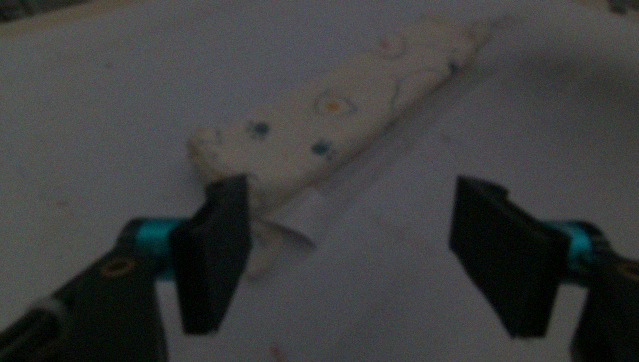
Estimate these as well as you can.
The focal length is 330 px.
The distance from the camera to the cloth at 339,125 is 0.21 m.
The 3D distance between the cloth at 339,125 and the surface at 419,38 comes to 0.15 m.
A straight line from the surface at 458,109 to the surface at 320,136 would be 0.14 m long.
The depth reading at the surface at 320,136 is 0.20 m.
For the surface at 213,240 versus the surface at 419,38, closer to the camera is the surface at 213,240.
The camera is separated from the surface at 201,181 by 0.21 m.
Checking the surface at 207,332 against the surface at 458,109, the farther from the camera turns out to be the surface at 458,109.
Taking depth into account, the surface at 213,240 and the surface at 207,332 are 0.02 m apart.
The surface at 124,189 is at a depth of 0.20 m.
